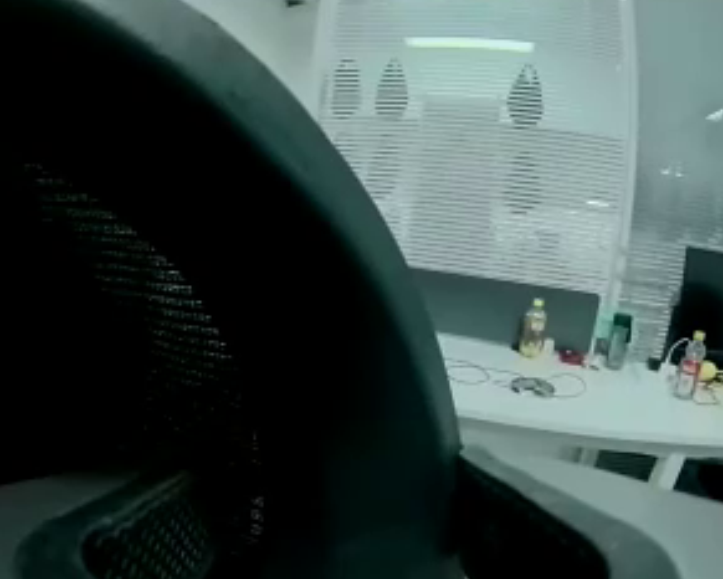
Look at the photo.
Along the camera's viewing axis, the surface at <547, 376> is 1.157 m out.
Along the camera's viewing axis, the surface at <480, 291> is 1.412 m out.
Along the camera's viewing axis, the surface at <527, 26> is 1.225 m out.
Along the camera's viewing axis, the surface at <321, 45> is 1.408 m out.
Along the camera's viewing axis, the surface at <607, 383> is 1.105 m out.
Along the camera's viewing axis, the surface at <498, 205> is 1.381 m out.
